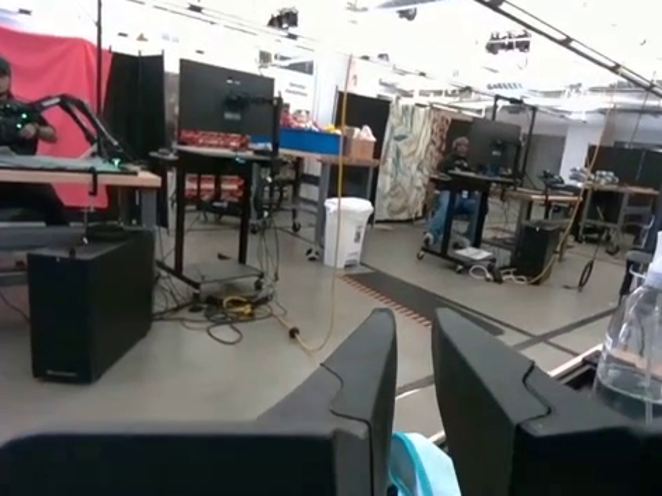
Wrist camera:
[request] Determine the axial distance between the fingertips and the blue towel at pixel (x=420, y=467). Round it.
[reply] Roughly 0.16 m
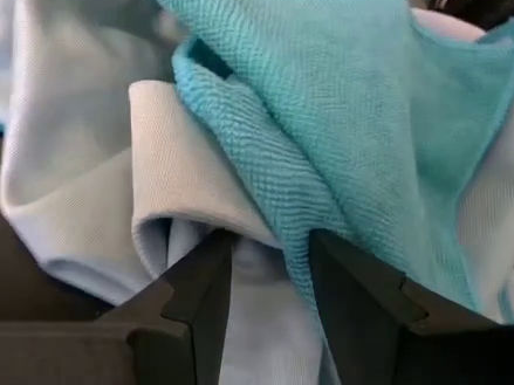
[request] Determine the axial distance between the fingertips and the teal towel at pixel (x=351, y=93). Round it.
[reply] Roughly 0.02 m
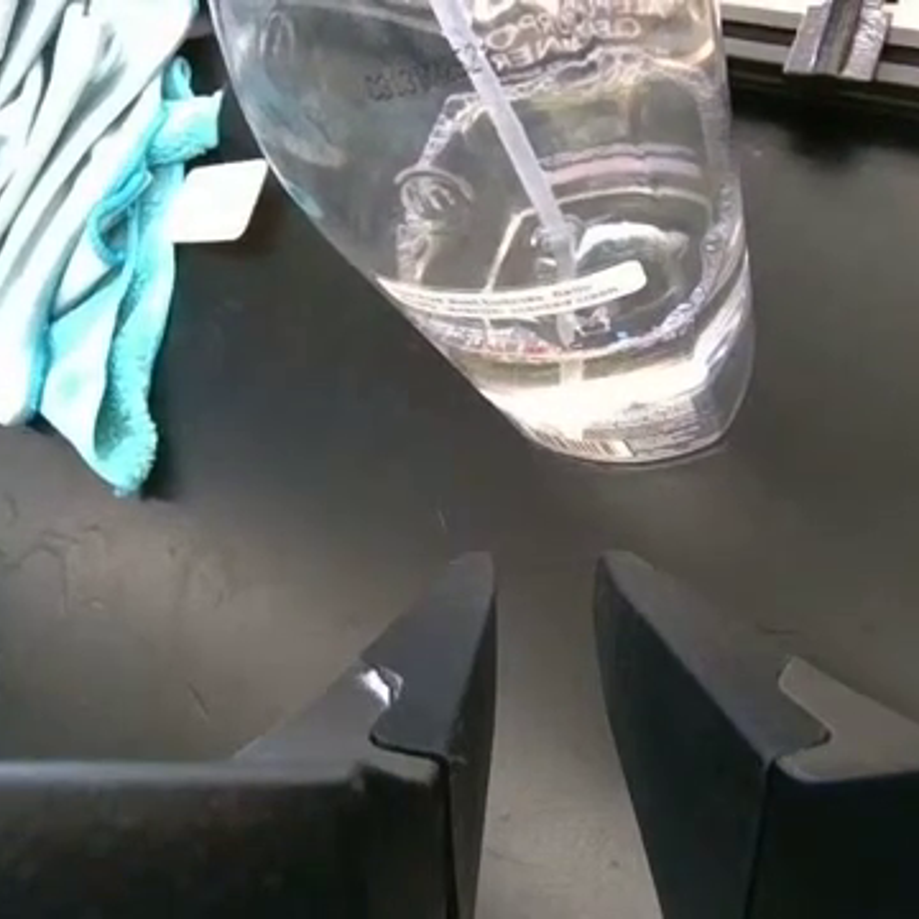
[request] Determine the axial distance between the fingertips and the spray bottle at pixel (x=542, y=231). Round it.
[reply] Roughly 0.05 m
